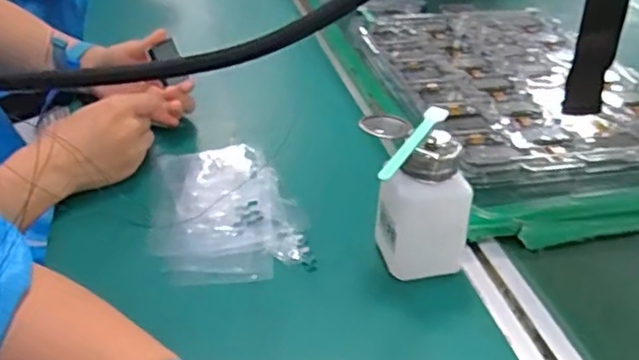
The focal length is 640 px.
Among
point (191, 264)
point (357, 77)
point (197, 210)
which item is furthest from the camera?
point (357, 77)

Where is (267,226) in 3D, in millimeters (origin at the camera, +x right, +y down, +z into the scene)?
(-42, 37, 514)

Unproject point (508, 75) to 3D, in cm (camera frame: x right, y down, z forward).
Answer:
(20.3, -11.2, 69.5)

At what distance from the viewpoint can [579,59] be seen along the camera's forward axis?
0.346 metres

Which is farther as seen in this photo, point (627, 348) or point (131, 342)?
point (627, 348)

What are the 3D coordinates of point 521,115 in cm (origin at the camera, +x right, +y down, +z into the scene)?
(19.5, -6.3, 62.3)

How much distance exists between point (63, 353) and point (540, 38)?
25.85 inches

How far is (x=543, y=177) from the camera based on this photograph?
54.2cm

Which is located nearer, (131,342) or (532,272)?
(131,342)

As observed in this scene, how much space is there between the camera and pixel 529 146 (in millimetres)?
573

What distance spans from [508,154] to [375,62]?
21.5cm

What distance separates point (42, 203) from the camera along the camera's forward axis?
51.1 centimetres

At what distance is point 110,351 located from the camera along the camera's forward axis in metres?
0.329

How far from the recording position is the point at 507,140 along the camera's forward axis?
0.581 metres

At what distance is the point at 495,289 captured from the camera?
18.09 inches

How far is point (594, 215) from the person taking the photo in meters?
0.517

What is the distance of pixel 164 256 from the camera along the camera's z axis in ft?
1.581

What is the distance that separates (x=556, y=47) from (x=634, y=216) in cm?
30.5

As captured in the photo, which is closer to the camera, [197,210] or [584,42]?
[584,42]

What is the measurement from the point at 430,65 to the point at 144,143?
1.076ft

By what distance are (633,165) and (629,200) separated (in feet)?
0.142

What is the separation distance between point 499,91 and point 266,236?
0.306 m

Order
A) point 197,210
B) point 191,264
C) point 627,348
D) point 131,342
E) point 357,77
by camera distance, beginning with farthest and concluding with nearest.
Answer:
point 357,77
point 197,210
point 191,264
point 627,348
point 131,342
